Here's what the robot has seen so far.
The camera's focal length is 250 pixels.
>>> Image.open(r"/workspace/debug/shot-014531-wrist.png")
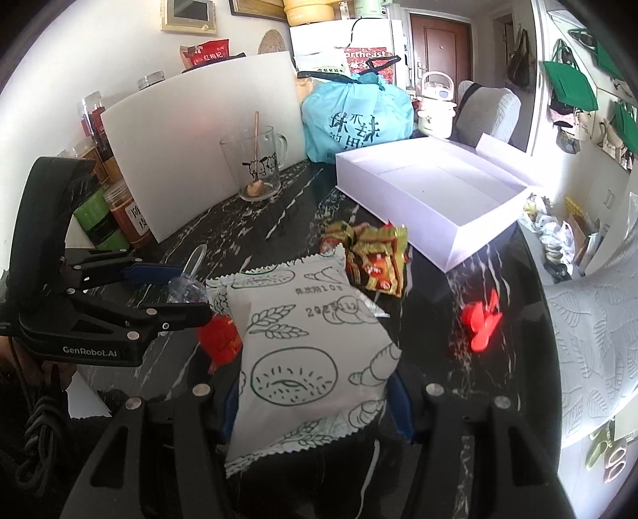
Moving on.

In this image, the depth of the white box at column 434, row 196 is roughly 13.1 inches.
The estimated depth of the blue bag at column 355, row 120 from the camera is 13.1 inches.
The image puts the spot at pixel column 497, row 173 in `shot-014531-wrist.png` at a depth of 11.6 inches.
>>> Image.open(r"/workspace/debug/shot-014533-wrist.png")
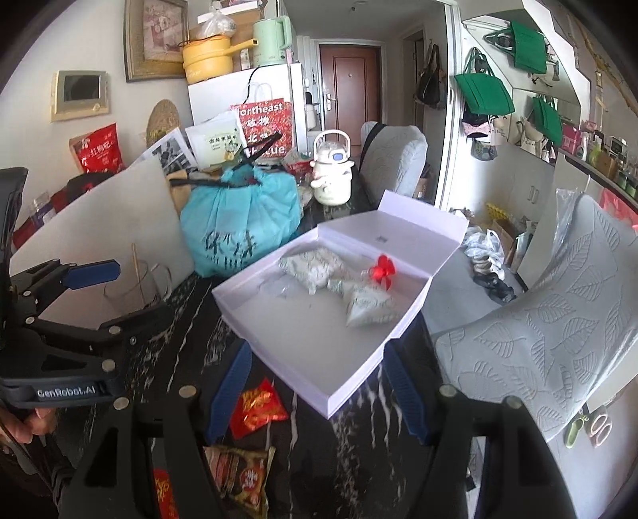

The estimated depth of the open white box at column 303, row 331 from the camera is 13.2 inches.
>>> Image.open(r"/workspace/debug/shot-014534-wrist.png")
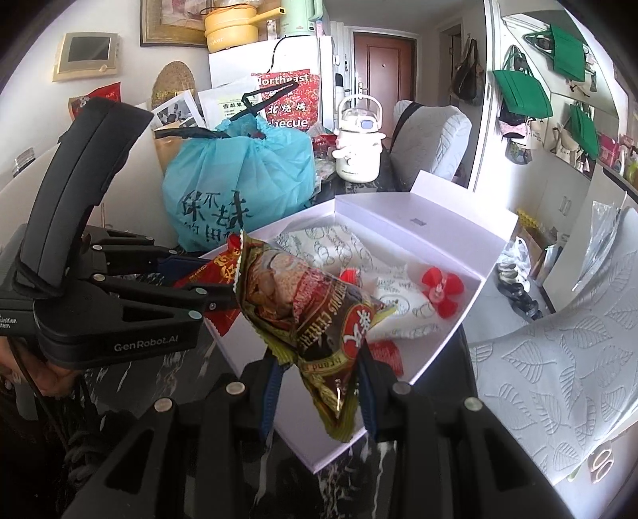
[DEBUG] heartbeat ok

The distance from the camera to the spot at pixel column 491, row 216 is 13.9 inches.
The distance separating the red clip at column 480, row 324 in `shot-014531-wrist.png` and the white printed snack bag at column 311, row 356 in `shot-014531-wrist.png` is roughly 6.3 inches.
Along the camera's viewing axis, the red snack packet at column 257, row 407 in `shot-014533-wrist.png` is 9.3 inches out.
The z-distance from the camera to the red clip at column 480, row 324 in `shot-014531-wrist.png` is 6.6 inches.
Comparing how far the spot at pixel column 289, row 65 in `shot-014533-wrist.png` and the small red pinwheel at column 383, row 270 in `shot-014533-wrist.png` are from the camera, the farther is the spot at pixel column 289, row 65 in `shot-014533-wrist.png`.
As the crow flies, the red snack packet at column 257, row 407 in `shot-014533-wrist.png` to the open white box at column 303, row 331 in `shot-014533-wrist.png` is 5.1 inches.
